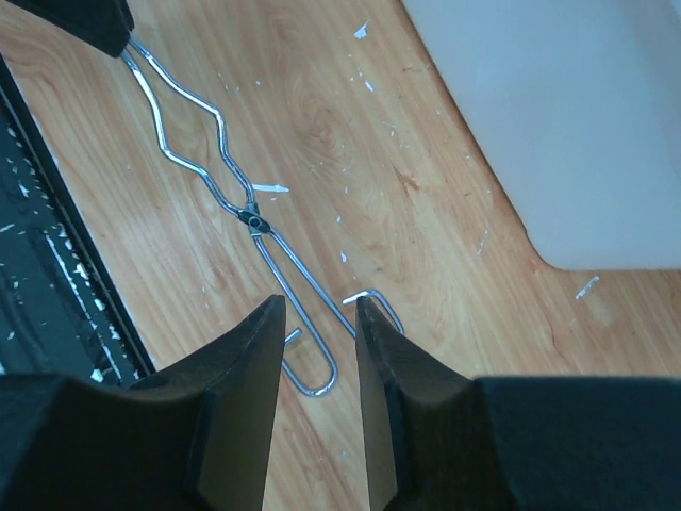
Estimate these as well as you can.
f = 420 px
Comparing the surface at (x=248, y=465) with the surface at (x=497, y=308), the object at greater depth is the surface at (x=497, y=308).
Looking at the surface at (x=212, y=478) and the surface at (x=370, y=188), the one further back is the surface at (x=370, y=188).
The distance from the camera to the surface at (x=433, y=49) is 11.6 inches.
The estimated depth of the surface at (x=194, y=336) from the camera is 10.2 inches.
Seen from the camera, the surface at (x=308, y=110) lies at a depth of 11.4 inches.
